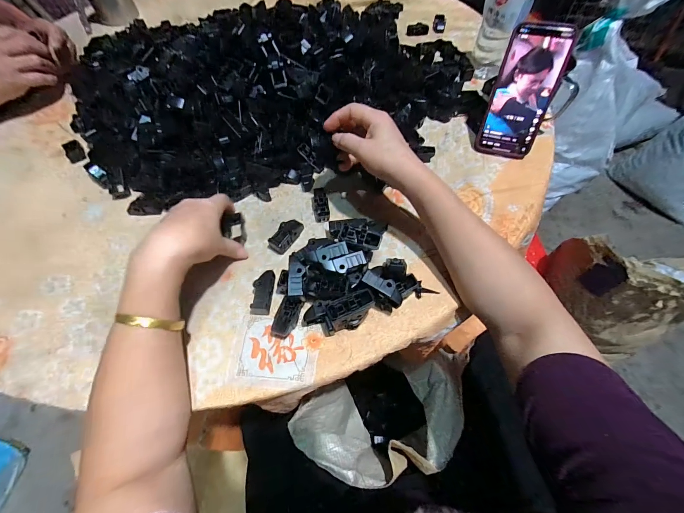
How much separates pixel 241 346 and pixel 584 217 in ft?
4.187

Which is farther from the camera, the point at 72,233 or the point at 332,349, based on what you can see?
the point at 72,233

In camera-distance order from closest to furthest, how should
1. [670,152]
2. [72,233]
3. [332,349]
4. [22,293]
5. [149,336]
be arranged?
[149,336], [332,349], [22,293], [72,233], [670,152]

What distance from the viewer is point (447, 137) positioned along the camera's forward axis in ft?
1.535

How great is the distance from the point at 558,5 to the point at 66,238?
2.010 metres

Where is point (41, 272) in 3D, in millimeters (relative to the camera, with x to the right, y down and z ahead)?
(-380, 21, 374)

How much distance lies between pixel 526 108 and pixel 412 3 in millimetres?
446

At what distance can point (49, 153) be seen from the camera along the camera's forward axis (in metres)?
0.496

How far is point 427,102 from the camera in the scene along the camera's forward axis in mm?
472

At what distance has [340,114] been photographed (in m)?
0.339

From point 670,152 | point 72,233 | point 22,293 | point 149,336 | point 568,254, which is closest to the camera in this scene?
point 149,336

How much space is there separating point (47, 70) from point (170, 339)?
0.586m

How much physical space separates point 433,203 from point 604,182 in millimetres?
1113

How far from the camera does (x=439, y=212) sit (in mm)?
315

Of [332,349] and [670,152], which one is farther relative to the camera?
[670,152]

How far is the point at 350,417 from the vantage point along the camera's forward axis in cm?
59.9

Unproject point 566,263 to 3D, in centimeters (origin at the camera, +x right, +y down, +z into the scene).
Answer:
(46.1, 1.4, 60.7)

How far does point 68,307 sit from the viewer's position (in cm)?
34.9

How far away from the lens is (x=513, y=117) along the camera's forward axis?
41.2 cm

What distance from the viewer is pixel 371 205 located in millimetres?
418

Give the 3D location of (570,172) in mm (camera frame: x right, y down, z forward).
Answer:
(607, -224, 787)

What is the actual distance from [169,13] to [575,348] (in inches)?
40.85

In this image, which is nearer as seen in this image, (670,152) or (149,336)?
(149,336)
